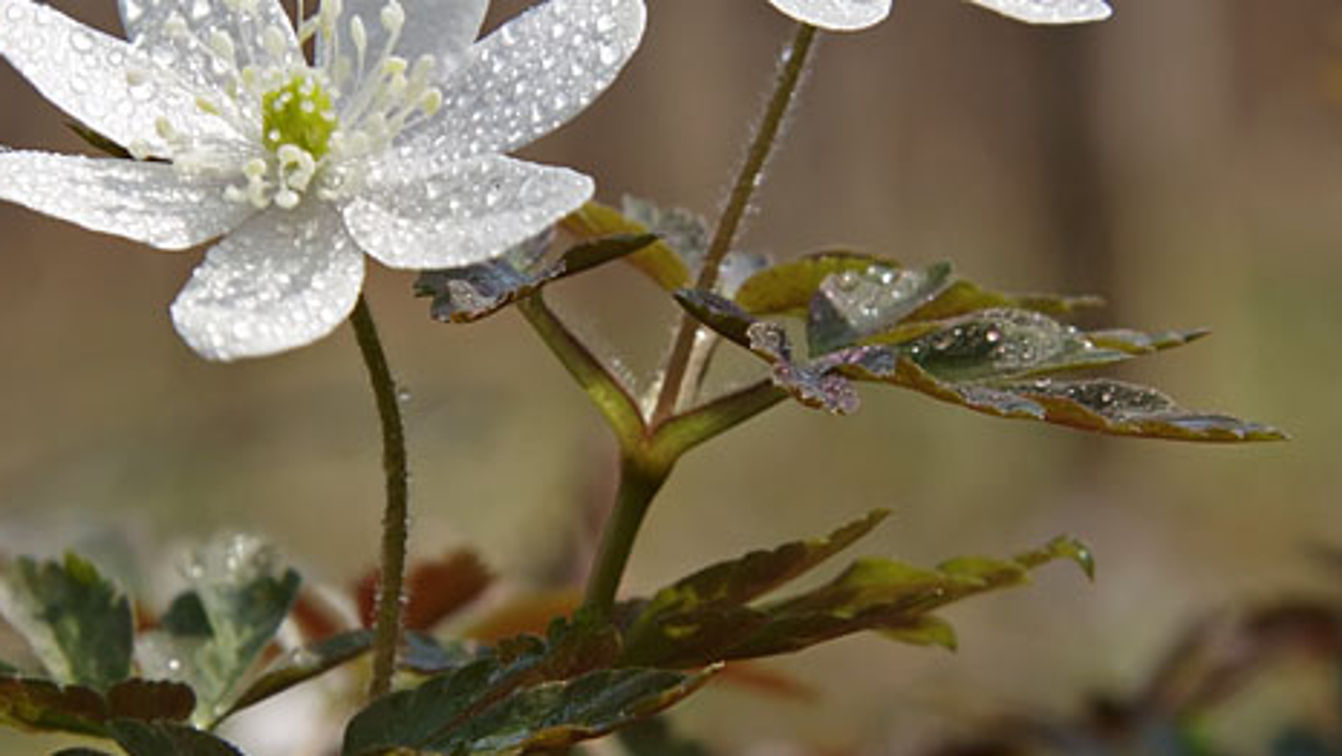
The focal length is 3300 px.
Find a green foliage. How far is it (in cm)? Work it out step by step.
Location: (950, 347)
Endpoints: (679, 295), (1274, 434)
Apparent size = √((1274 - 679)² + (434 - 295)²) = 611 px
Actual size ≈ 3.2 cm
Distance = focal length × actual size / apparent size = 3300 × 3.2 / 611 = 17.3 cm
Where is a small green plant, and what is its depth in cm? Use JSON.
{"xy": [486, 238], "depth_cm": 16.4}
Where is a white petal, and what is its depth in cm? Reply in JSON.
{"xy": [108, 194], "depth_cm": 17.3}
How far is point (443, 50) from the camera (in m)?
0.181
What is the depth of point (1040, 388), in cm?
17.1
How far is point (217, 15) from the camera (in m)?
0.186
